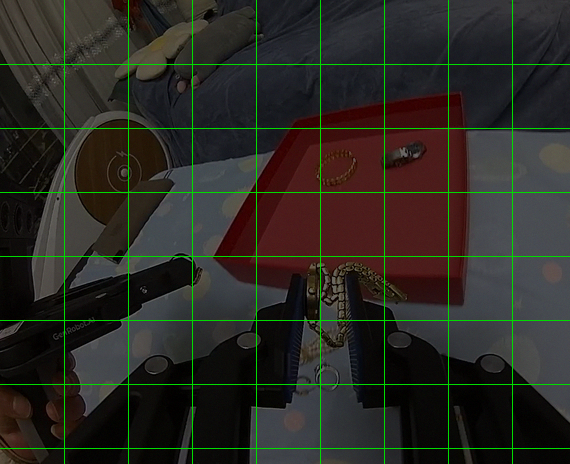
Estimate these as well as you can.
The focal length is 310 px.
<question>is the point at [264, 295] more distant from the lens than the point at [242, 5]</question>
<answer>No.</answer>
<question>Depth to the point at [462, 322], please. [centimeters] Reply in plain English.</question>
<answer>The depth is 19.9 centimeters.</answer>
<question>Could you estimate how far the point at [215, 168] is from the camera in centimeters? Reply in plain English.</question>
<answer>56.5 centimeters or so.</answer>
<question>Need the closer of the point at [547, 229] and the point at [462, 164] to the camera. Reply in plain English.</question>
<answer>Going with the point at [547, 229].</answer>
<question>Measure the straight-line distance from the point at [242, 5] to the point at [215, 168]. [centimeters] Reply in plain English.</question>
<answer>About 118.9 centimeters apart.</answer>
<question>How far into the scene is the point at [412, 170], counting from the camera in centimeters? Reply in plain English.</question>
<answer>Approximately 31.8 centimeters.</answer>
